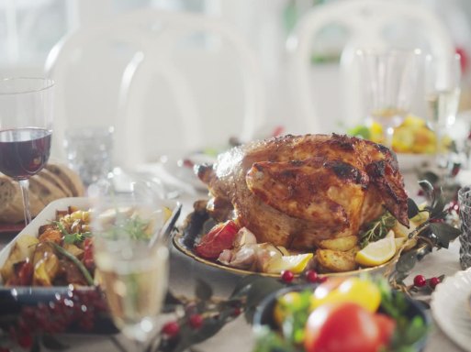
real distance the roast turkey near column 305, row 187 to the cranberry sprig near column 59, row 315 (meters)	0.37
the drinking glass near column 131, row 261 est. width (meters)	0.07
length estimate for the roast turkey (meters)	0.26
farther from camera (the drinking glass near column 131, row 261 vs the oval serving platter near column 241, row 271)	oval serving platter
distance between the oval serving platter near column 241, row 271 and the drinking glass near column 131, row 261 (meters)	0.27
measured depth of the roast turkey (meters)	1.44
